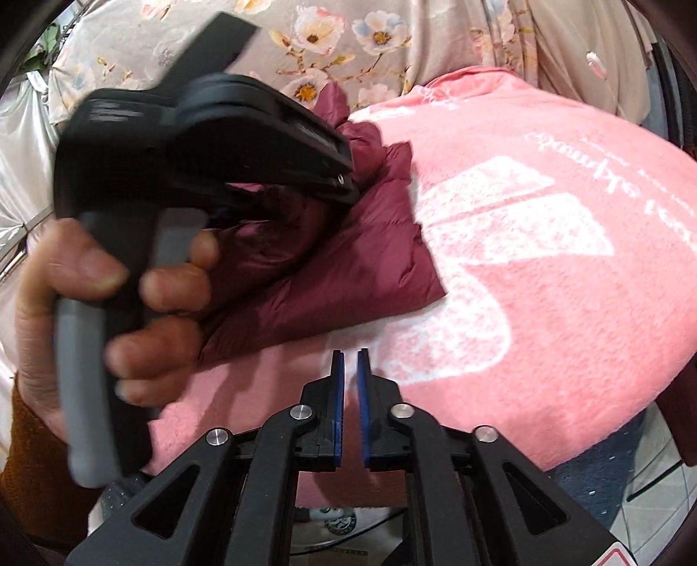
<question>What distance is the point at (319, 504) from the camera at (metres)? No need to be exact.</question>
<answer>Looks like 0.10 metres.</answer>
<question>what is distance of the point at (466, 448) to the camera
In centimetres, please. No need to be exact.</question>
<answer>The camera is 7 centimetres from the point at (466, 448).</answer>
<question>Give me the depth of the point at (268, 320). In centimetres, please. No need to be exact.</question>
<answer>Roughly 15 centimetres.</answer>
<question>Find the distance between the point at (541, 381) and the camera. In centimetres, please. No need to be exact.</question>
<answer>Approximately 9 centimetres.</answer>
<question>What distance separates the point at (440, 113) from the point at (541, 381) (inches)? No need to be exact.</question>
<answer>approx 23 inches</answer>
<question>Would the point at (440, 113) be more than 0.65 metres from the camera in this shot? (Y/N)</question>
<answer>N</answer>
